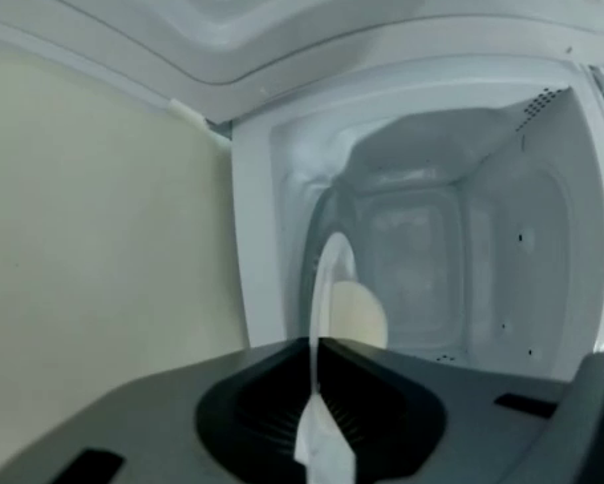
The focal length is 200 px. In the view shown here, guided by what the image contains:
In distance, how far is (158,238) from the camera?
0.105m

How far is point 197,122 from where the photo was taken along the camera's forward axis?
0.121 metres

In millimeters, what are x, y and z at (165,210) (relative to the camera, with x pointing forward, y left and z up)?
(108, 82, 18)

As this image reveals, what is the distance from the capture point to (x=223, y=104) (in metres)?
0.094

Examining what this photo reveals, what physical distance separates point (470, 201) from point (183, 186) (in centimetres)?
32.5

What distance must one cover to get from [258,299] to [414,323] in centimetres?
27.8

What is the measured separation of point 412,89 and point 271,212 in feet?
0.338

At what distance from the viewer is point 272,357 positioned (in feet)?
0.274

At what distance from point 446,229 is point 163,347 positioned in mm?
351

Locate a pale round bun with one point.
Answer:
(356, 315)

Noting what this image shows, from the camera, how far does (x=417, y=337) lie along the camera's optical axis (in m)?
0.281

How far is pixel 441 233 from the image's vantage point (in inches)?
10.35

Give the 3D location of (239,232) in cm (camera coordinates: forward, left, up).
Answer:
(12.4, 3.9, 0.6)

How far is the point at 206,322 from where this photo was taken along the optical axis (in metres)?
0.126

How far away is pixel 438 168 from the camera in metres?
0.220

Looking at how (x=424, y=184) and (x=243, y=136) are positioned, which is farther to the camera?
(x=424, y=184)

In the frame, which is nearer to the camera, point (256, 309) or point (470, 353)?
point (256, 309)

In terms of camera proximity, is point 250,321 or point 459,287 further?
point 459,287

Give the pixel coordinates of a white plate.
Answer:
(325, 285)
